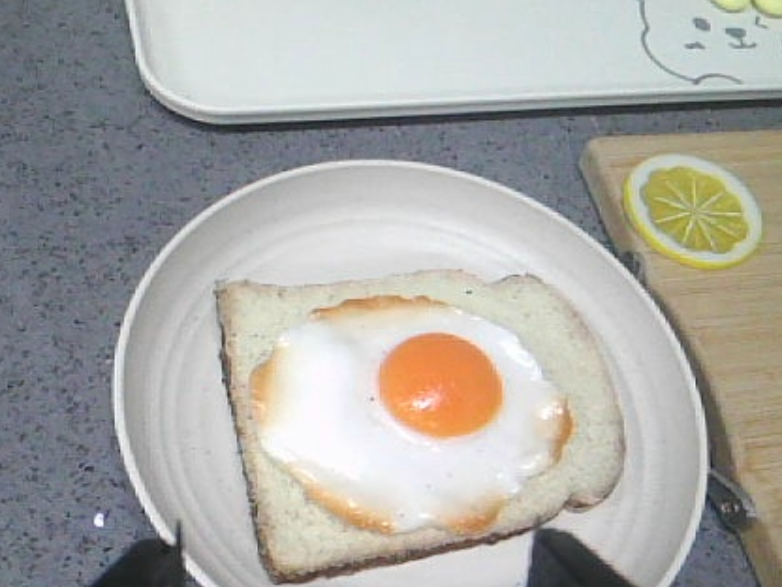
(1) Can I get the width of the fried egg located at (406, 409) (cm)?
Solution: 8.9 cm
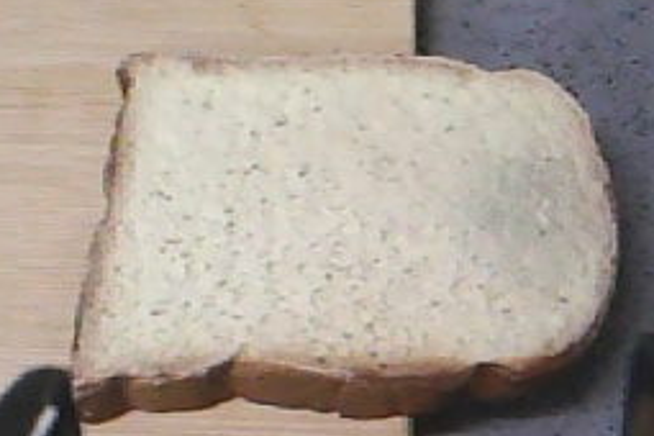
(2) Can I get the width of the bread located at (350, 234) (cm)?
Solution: 13.7 cm
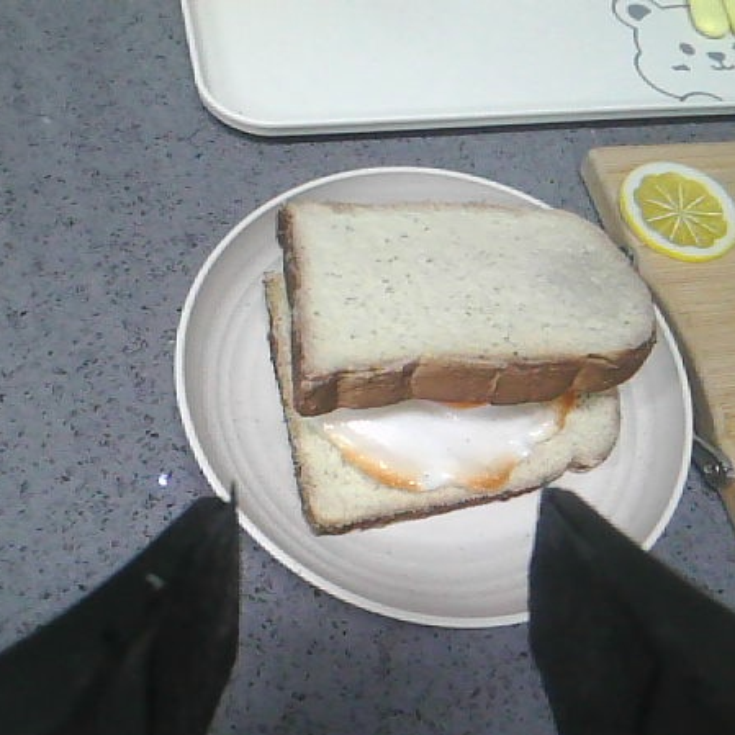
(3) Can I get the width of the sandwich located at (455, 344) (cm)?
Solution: 14.4 cm
